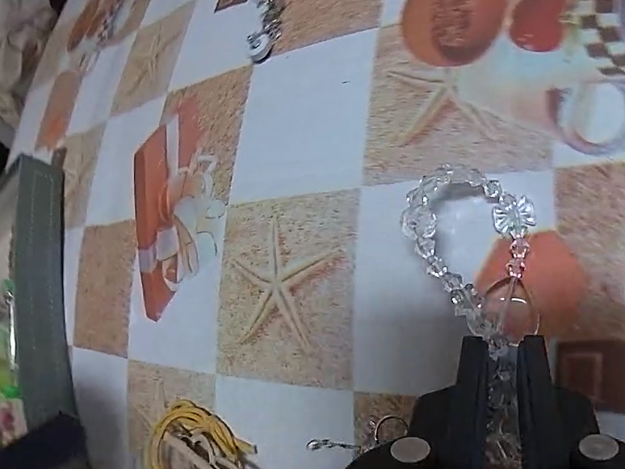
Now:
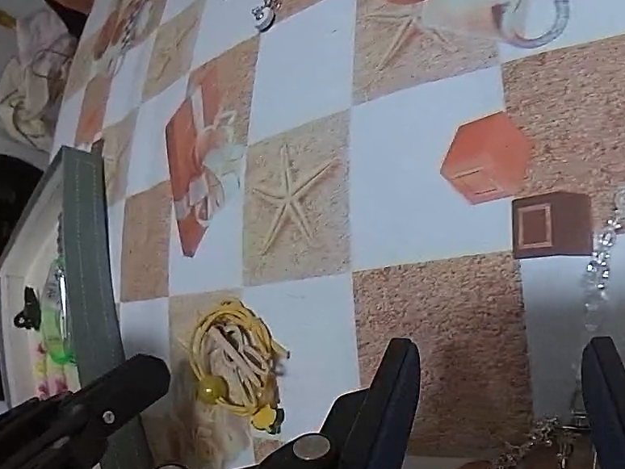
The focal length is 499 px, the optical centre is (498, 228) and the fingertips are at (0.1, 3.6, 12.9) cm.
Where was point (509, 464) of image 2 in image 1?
out of view
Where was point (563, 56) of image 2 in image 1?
out of view
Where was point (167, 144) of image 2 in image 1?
[135, 177]
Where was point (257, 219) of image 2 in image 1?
[237, 300]
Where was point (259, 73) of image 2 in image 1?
[246, 117]
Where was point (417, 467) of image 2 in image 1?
out of view
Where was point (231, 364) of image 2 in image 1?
out of view
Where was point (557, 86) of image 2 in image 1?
[622, 210]
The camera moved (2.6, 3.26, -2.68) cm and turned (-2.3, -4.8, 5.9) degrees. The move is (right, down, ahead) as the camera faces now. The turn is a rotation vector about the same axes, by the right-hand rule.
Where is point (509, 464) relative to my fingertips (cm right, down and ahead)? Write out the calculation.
In image 1: out of view, so can't triangulate
Estimated depth: about 14.5 cm
Right of the camera: about 0.3 cm
Down from the camera: about 7.5 cm
Offset = (right, down, depth) - fingertips = (0.3, 7.5, 14.5) - (0.1, 3.6, 12.9) = (0.2, 3.9, 1.6) cm
Between the fingers? no
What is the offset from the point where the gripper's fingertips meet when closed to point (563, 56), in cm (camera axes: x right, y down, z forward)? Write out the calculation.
In image 1: out of view, so can't triangulate
Estimated depth: about 16.2 cm
Right of the camera: about 2.2 cm
Down from the camera: about -5.9 cm
Offset = (right, down, depth) - fingertips = (2.2, -5.9, 16.2) - (0.1, 3.6, 12.9) = (2.1, -9.5, 3.3) cm
Between the fingers? no
